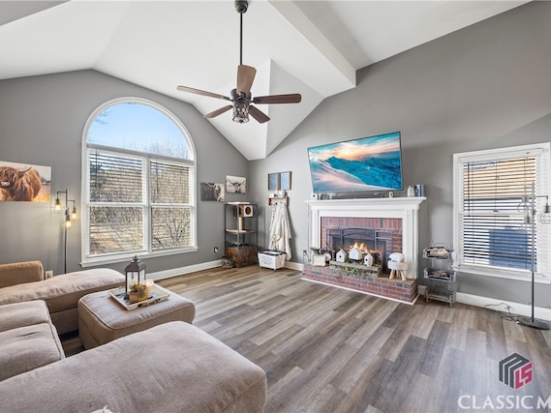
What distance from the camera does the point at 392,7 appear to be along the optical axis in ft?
10.3

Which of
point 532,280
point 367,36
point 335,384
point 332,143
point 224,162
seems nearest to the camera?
point 335,384

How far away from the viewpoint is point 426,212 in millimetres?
3770

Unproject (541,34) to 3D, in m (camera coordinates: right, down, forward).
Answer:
(3.15, -2.04, 3.04)

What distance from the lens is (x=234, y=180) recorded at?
5817 mm

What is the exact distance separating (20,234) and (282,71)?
4.32 m

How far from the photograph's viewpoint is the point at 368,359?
2184 millimetres

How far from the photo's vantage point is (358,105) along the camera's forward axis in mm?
4458

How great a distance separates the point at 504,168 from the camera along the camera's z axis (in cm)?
326

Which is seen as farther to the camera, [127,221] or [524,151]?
[127,221]

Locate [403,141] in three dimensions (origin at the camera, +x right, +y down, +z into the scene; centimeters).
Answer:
(201, -102, 398)

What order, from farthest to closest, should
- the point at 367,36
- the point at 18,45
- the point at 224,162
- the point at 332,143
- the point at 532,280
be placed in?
the point at 224,162
the point at 332,143
the point at 367,36
the point at 532,280
the point at 18,45

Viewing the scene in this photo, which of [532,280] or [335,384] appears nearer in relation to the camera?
[335,384]

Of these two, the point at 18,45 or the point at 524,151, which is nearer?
the point at 18,45

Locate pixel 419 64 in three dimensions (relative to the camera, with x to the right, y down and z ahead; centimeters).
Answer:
(219, -217, 385)

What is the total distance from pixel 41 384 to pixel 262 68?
4115mm

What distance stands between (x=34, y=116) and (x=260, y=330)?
13.1 ft

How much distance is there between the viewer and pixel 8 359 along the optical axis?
4.46 ft

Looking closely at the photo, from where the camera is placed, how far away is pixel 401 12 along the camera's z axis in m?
3.23

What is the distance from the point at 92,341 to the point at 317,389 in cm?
191

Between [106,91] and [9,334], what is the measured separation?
362cm

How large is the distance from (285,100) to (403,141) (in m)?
2.27

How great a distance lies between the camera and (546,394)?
183 centimetres
